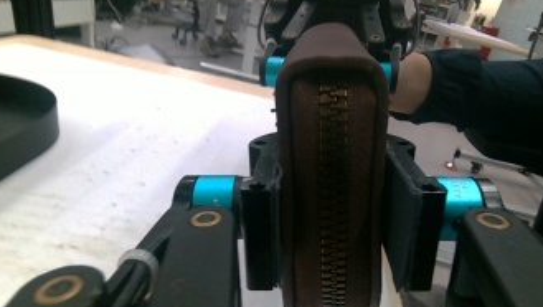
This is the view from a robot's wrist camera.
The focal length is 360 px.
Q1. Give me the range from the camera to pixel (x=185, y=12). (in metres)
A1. ~3.725 metres

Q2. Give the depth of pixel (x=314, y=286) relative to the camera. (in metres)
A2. ~0.094 metres

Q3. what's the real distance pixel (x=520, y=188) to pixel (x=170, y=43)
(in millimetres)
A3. ~2963 millimetres

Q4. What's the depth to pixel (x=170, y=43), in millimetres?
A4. ~3314 millimetres

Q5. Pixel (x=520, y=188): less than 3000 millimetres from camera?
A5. Yep

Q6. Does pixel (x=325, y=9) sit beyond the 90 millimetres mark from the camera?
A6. Yep

